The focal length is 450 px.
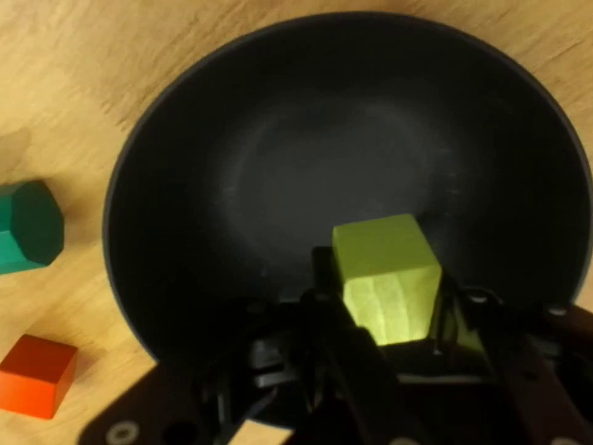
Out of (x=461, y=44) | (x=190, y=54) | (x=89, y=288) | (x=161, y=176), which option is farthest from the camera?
(x=89, y=288)

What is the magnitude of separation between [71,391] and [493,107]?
29.2cm

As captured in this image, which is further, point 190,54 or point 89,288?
point 89,288

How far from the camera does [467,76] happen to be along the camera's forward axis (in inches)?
6.03

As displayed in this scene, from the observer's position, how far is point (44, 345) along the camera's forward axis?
0.265 metres

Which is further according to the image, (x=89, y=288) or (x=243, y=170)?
(x=89, y=288)

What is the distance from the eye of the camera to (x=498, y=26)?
7.25 inches

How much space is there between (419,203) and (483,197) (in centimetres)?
2.9

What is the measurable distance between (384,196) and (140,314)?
12.1 centimetres

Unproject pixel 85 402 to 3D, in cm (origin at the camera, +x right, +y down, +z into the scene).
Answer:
(-13.9, 11.9, 29.5)

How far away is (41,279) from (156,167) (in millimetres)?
135

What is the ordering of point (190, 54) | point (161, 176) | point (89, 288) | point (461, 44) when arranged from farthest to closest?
point (89, 288) > point (190, 54) > point (161, 176) > point (461, 44)

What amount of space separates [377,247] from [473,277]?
3.54 inches

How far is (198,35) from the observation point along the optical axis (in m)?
0.187

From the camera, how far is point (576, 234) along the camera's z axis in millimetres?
168

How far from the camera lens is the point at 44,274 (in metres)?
0.245

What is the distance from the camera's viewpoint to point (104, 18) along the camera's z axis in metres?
0.185

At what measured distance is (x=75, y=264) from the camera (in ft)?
0.794

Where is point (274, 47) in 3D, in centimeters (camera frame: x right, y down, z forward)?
(-0.7, -5.4, 13.9)

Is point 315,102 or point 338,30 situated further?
point 315,102

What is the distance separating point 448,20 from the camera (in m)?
0.184

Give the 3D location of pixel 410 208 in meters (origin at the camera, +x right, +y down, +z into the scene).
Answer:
(0.055, -0.007, 0.219)

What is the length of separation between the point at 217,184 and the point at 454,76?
4.19 inches
